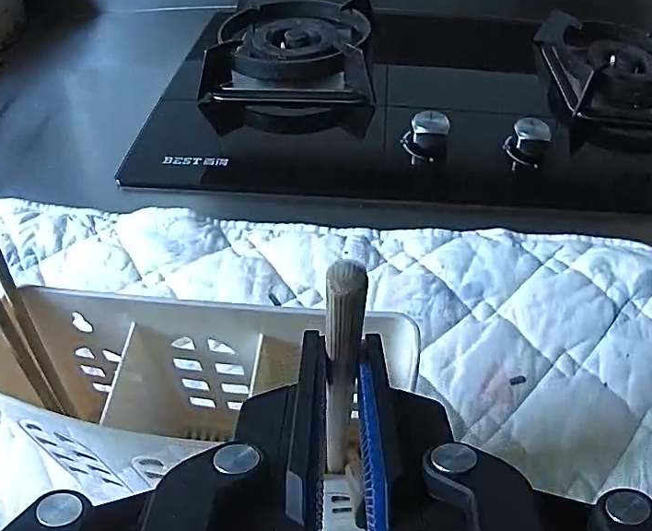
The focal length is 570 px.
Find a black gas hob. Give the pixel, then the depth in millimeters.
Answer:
(427, 115), 566 millimeters

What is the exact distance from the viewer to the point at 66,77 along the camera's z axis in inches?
28.04

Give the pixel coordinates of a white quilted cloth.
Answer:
(537,318)

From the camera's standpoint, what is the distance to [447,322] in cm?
40.2

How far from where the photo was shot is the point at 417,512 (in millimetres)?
78

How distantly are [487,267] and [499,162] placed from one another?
0.177 metres

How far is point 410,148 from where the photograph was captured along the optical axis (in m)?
0.577

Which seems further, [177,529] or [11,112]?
[11,112]

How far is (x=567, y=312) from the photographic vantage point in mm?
402

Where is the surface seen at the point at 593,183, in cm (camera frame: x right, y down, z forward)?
(27.8, -8.0, 53.8)

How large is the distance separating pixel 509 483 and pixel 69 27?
3.246 feet

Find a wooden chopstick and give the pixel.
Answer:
(343, 328)

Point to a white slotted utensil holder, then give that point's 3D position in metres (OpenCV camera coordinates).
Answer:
[188,365], at (-0.069, 0.051, 0.276)

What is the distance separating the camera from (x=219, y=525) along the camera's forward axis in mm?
70

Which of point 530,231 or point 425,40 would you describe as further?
point 425,40

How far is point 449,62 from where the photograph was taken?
0.702m

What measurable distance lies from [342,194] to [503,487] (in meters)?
0.472

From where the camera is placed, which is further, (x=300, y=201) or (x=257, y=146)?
(x=257, y=146)

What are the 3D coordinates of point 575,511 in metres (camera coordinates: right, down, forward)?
(0.037, 0.038, 0.074)

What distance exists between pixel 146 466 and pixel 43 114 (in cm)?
58.6

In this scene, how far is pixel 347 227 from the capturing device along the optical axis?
507 mm
